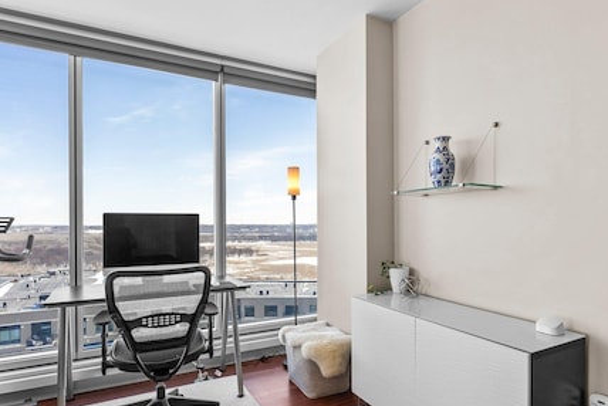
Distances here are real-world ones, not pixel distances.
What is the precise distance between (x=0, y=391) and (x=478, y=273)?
3179 millimetres

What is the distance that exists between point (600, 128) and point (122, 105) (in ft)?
10.5

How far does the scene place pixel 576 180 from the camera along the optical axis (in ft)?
5.43

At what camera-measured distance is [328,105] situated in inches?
125

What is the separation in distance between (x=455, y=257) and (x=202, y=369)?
7.05ft

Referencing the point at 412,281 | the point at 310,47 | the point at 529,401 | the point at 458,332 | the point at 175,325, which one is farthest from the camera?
the point at 310,47

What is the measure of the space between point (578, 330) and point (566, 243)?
38 cm

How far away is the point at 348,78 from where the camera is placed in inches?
115

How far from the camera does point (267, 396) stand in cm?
266

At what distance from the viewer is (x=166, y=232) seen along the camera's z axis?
9.60 feet

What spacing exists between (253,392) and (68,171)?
2.15 m

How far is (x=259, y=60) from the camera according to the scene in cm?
354

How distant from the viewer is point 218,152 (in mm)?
3494

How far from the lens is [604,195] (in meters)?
1.55

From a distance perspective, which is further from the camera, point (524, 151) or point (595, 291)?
point (524, 151)

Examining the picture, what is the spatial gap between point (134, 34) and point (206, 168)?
45.4 inches

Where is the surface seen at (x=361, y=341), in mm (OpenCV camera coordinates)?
(373, 893, 2397)

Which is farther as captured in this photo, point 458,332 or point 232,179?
point 232,179

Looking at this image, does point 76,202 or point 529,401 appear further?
point 76,202

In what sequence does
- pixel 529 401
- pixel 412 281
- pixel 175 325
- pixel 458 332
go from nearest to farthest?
pixel 529 401 → pixel 458 332 → pixel 175 325 → pixel 412 281

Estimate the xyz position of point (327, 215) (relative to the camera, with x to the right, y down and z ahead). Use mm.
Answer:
(201, 109, 3185)

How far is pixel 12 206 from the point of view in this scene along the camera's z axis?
280 centimetres

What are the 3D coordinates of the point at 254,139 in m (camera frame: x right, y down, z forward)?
(-0.46, -0.59, 3.69)
